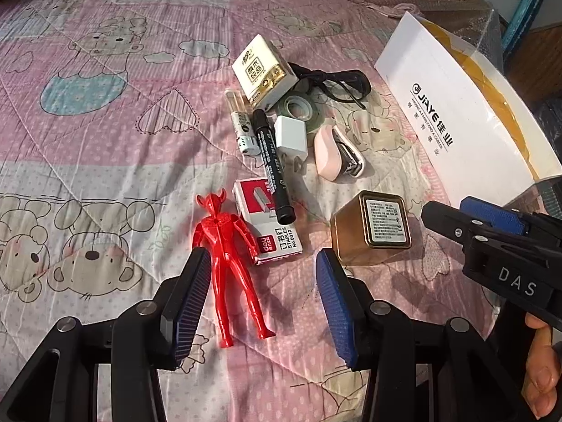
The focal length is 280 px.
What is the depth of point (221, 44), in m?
0.352
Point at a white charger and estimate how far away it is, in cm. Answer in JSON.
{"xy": [293, 137], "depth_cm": 26.0}
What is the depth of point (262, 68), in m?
0.275
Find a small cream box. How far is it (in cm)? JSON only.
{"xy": [263, 75], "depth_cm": 27.4}
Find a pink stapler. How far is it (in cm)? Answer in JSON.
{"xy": [338, 153], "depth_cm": 25.8}
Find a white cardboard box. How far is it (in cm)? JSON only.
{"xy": [463, 110], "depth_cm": 26.4}
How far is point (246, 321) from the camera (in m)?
0.181
